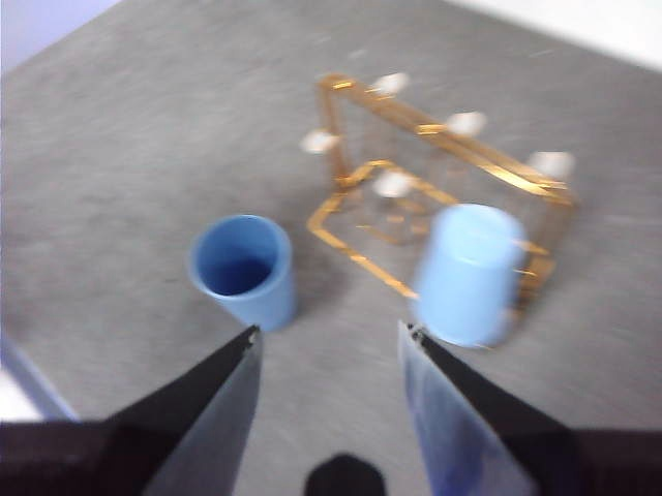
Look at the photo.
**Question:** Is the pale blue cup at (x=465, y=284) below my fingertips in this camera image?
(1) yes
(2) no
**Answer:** (2) no

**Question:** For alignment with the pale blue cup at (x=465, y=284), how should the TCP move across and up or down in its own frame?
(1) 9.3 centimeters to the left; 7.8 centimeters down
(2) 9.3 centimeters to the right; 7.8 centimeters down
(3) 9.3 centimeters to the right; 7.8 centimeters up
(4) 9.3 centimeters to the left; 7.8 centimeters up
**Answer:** (2) 9.3 centimeters to the right; 7.8 centimeters down

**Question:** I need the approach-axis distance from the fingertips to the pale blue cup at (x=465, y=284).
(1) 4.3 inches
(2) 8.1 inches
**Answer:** (2) 8.1 inches

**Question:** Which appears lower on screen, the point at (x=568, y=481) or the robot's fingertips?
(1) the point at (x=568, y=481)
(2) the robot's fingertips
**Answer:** (1) the point at (x=568, y=481)

